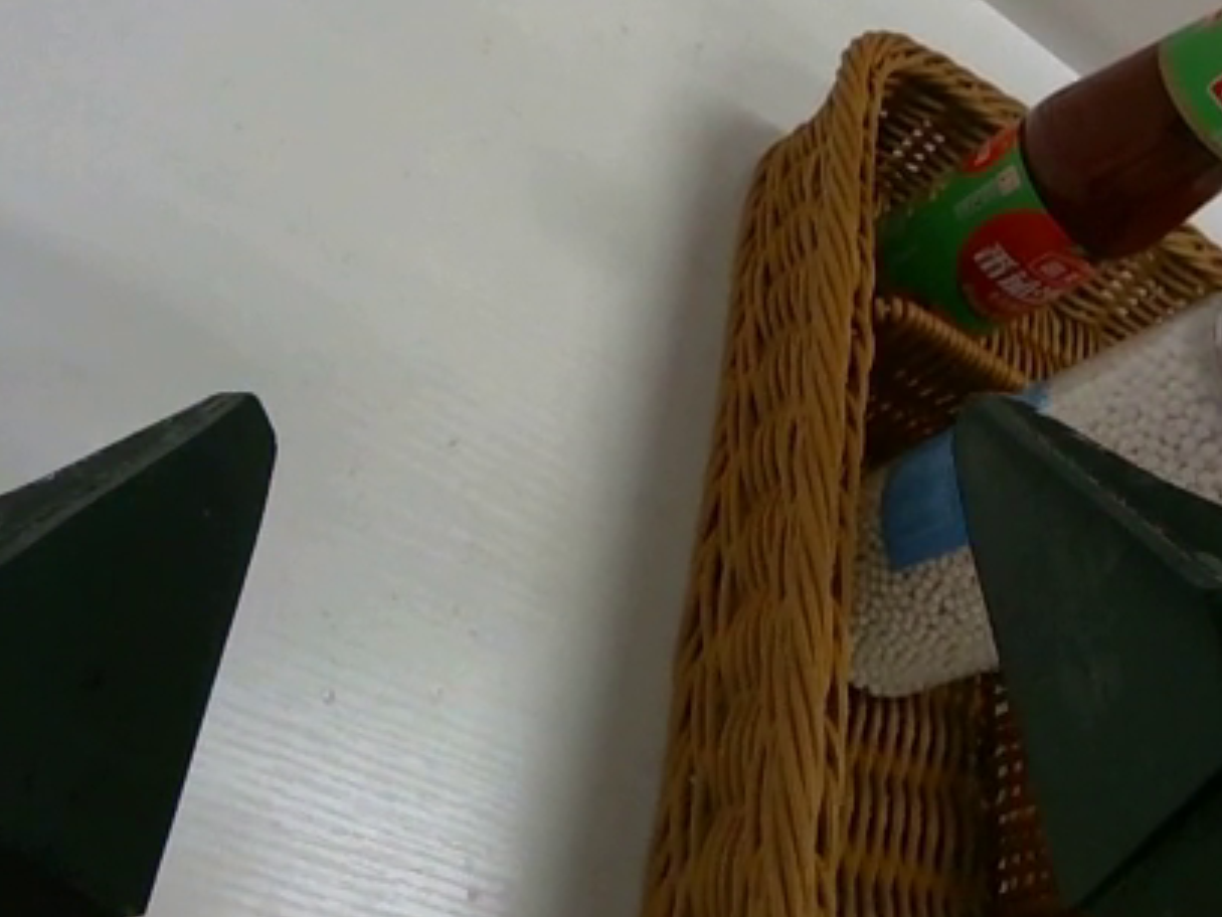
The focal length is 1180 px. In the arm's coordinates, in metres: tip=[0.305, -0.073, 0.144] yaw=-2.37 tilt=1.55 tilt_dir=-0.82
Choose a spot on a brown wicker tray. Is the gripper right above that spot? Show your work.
Brown wicker tray: at (792, 879)
Spot straight below the gripper: (247, 703)
Offset right in the image ≈ 0.085 m
Offset up in the image ≈ -0.033 m
Image right, in the arm's axes = (cos(yaw), sin(yaw)) = (cos(-2.37), sin(-2.37)) = (-0.717, -0.697)
Image up, in the arm's axes = (-sin(yaw), cos(yaw)) = (0.697, -0.717)
Move = offset right × image right + offset up × image up = 0.085 × (-0.717, -0.697) + (-0.033) × (0.697, -0.717) = (-0.084, -0.036) m
Target = tip + move = (0.305, -0.073) + (-0.084, -0.036) = (0.221, -0.109) m
Length of the move = √((-0.084)² + (-0.036)²) = 0.091 m
Lined up (within 0.02 m)? 0.091 ≥ 0.02, so no
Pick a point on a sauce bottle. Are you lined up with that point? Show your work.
Sauce bottle: at (1126, 152)
Spot straight below the gripper: (247, 703)
Offset right in the image ≈ 0.166 m
Offset up in the image ≈ 0.145 m
Image right, in the arm's axes = (cos(yaw), sin(yaw)) = (cos(-2.37), sin(-2.37)) = (-0.717, -0.697)
Image up, in the arm's axes = (-sin(yaw), cos(yaw)) = (0.697, -0.717)
Move = offset right × image right + offset up × image up = 0.166 × (-0.717, -0.697) + 0.145 × (0.697, -0.717) = (-0.018, -0.220) m
Target = tip + move = (0.305, -0.073) + (-0.018, -0.220) = (0.287, -0.293) m
Length of the move = √((-0.018)² + (-0.220)²) = 0.221 m
Lined up (within 0.02 m)? 0.221 ≥ 0.02, so no
